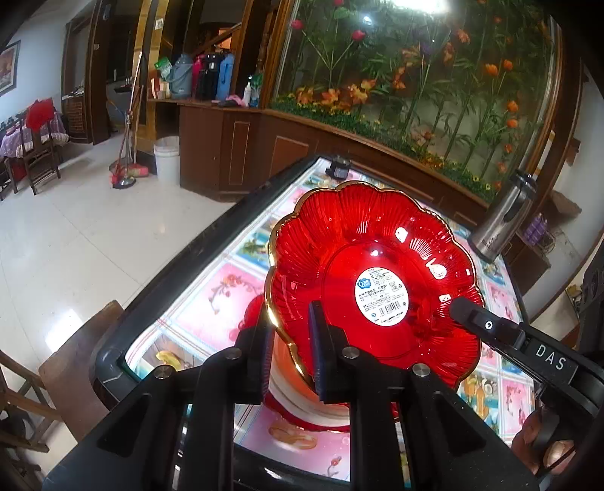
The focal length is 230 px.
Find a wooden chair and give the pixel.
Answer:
(75,363)

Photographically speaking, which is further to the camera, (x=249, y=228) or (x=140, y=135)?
(x=140, y=135)

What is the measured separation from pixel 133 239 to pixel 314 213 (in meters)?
1.535

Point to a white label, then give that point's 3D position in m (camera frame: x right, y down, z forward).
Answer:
(378, 271), at (0.064, 0.017, 0.160)

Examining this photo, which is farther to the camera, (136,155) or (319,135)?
(136,155)

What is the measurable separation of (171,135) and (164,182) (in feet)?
1.444

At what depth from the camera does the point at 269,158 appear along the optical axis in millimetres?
1533

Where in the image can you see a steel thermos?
(501,218)

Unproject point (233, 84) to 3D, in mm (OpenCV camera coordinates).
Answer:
(-387, -1108, 1267)

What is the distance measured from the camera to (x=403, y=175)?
4.139 feet

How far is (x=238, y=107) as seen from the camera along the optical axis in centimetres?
130.7

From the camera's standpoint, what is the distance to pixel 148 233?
1.346 meters

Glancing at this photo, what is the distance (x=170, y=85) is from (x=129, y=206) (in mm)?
983

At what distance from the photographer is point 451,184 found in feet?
3.791

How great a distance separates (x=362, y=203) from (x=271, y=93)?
4.899 feet

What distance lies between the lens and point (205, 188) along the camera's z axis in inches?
66.38

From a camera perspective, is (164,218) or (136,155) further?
(136,155)

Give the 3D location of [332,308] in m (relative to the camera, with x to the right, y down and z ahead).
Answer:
(0.026, 0.038, 0.141)

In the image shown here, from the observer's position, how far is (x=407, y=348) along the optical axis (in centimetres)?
13.0

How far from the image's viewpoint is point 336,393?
65 mm
